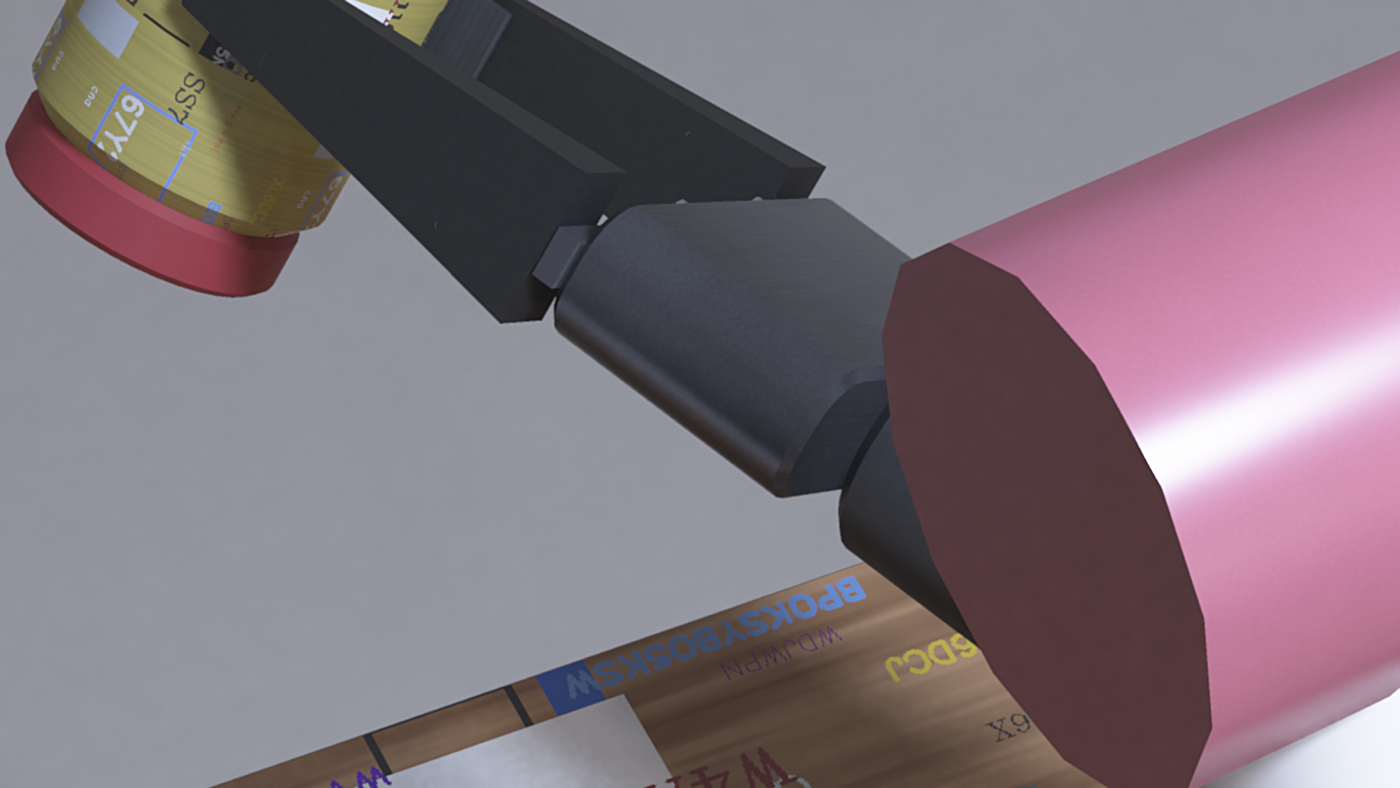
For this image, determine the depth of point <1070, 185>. 2421 millimetres.
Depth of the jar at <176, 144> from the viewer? 1149 millimetres.
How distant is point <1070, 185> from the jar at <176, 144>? 1300 millimetres.
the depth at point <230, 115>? 1147 millimetres.
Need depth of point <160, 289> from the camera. 2378 millimetres.
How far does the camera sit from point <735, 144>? 1167 millimetres.
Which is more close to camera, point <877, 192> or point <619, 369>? Point <619, 369>.
